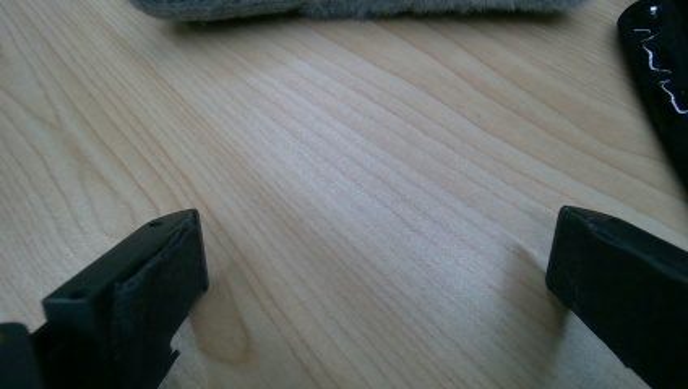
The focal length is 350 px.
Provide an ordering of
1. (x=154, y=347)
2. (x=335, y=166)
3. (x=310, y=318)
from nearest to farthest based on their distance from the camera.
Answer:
(x=154, y=347), (x=310, y=318), (x=335, y=166)

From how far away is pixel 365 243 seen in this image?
10.2cm

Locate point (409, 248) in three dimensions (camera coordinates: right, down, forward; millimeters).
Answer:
(19, 16, 101)

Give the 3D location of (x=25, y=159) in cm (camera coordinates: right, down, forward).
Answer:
(-10.3, -1.1, 11.4)

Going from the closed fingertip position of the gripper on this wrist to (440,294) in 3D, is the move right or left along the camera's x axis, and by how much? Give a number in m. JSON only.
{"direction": "right", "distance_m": 0.017}

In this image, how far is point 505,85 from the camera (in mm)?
129

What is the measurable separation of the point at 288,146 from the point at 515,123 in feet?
0.256

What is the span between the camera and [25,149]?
0.115 m

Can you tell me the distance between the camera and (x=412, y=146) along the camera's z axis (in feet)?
0.383

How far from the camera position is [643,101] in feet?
0.410

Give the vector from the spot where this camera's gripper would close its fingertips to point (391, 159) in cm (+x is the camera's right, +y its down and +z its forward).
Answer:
(0.7, -1.8, 0.2)

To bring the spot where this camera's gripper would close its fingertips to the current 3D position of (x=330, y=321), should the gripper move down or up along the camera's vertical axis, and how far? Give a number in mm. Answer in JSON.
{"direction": "down", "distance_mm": 27}

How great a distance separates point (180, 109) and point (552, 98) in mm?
132

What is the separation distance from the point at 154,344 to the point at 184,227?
23 millimetres

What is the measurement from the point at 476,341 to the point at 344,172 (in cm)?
6.0

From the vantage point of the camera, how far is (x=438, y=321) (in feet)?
0.303

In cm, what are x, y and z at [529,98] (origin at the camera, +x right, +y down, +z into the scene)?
(6.7, -3.5, 12.6)

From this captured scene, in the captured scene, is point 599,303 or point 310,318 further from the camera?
point 310,318

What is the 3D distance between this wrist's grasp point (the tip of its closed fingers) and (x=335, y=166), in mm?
19

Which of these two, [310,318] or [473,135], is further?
[473,135]

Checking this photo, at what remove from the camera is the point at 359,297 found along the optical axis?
0.095m

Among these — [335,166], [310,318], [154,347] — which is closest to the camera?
[154,347]

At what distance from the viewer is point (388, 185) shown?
0.361 feet

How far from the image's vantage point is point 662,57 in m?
0.122

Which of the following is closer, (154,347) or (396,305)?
(154,347)

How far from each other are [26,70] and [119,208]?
0.076 metres
